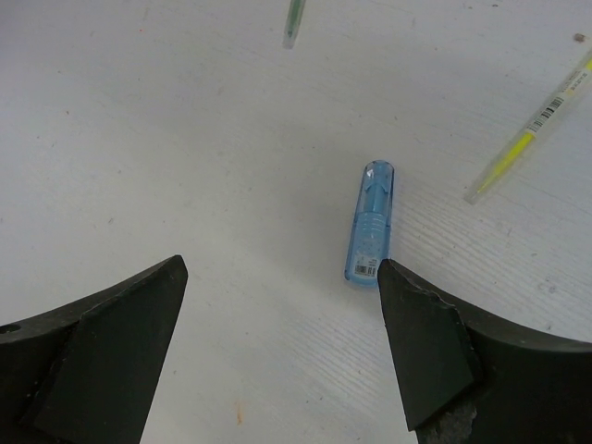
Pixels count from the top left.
- pixel (369, 275) or pixel (187, 219) farther away: pixel (187, 219)
- pixel (346, 356) or pixel (207, 123) farther away: pixel (207, 123)
- pixel (362, 354) or pixel (72, 147) farther away: pixel (72, 147)
- pixel (242, 69) z-depth (centimeters): 29.7
